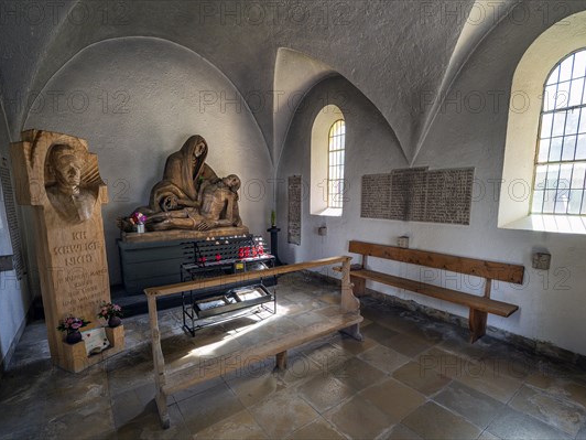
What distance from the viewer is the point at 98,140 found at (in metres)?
4.95

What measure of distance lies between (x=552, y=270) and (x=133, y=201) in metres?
6.46

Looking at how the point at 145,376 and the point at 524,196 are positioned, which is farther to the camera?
the point at 524,196

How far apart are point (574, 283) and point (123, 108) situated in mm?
7055

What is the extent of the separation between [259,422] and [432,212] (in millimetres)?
3317

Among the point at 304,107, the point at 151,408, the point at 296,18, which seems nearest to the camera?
the point at 151,408

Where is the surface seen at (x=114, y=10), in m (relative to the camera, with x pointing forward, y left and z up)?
(4.39, 2.80, 3.29)

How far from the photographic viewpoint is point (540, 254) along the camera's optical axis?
9.33 feet

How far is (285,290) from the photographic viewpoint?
5077mm

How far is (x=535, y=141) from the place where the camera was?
313 cm

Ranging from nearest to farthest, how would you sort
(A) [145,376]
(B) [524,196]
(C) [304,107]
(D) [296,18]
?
(A) [145,376] → (B) [524,196] → (D) [296,18] → (C) [304,107]

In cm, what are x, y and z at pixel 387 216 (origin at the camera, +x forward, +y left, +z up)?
(441, -158, 6)

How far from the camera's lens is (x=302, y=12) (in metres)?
3.71

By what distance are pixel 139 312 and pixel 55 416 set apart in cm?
198

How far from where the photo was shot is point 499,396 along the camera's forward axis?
2279 millimetres

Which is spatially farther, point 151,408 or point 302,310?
point 302,310

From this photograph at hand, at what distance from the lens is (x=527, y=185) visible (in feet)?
10.5

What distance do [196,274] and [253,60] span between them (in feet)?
13.3

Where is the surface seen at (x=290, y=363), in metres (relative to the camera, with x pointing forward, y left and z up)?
(2.85, 0.02, -1.52)

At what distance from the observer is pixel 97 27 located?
4.47 m

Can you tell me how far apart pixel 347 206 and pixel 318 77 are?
8.82 ft

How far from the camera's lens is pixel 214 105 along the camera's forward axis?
19.7ft

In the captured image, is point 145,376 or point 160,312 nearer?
point 145,376
